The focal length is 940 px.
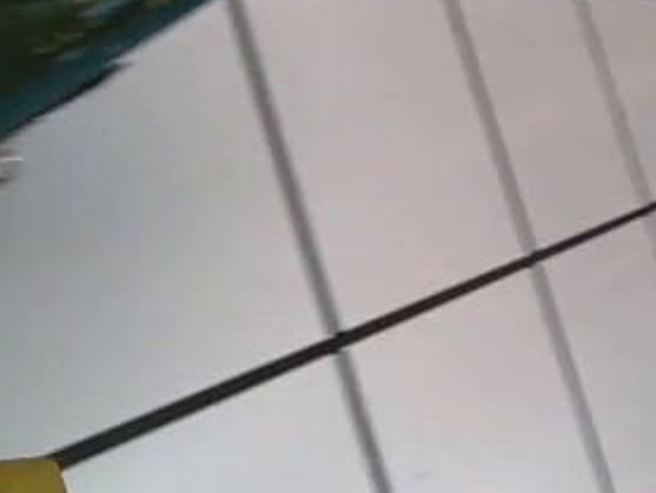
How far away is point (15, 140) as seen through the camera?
0.616ft

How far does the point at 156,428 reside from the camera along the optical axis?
196 millimetres

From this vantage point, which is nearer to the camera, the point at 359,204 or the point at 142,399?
the point at 142,399

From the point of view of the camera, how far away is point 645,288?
36.1cm

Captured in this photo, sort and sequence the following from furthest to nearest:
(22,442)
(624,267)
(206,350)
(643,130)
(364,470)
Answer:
(643,130), (624,267), (364,470), (206,350), (22,442)

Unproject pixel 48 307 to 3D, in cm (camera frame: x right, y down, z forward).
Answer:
(-5.2, 1.1, 18.5)

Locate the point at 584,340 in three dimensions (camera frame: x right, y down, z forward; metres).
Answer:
(0.089, 0.033, 0.319)

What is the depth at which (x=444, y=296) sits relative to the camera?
270mm

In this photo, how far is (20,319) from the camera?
18.1 cm

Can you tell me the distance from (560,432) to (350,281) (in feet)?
0.325

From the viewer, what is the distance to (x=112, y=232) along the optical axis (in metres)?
0.198

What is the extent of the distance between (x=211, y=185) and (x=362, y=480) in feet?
0.262

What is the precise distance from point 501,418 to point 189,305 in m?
0.112

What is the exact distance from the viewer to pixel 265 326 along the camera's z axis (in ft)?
0.726

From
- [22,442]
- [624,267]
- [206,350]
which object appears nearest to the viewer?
[22,442]

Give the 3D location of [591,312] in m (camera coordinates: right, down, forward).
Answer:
(0.094, 0.023, 0.327)

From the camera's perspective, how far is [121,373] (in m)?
0.193

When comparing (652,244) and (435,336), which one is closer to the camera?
(435,336)

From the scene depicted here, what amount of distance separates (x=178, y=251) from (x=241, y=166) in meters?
0.030

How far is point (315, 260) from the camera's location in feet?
0.778

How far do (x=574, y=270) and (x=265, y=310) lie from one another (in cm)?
14.5

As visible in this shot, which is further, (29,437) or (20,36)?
(29,437)
